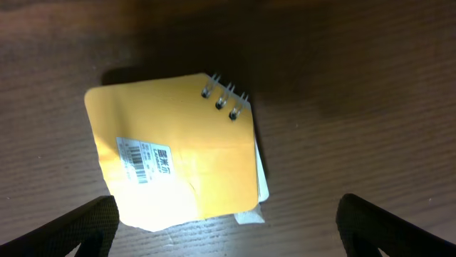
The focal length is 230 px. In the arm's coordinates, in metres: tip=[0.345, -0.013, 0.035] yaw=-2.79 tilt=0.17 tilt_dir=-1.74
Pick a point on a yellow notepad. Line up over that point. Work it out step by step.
Yellow notepad: at (176, 150)
Going straight down, the gripper lands at: (221, 179)
Gap right in the image ≈ -0.023 m
Gap up in the image ≈ 0.017 m
Image right, in the arm's axes = (cos(yaw), sin(yaw)) = (cos(-2.79), sin(-2.79)) = (-0.939, -0.344)
Image up, in the arm's axes = (-sin(yaw), cos(yaw)) = (0.344, -0.939)
Move = gap right · image right + gap up · image up = -0.023 · (-0.939, -0.344) + 0.017 · (0.344, -0.939) = (0.027, -0.008) m
Goal = tip + move = (0.345, -0.013) + (0.027, -0.008) = (0.372, -0.021) m
Distance to move = √(0.027² + (-0.008)²) = 0.028 m
Lined up already (within 0.02 m)? 0.028 ≥ 0.02, so no
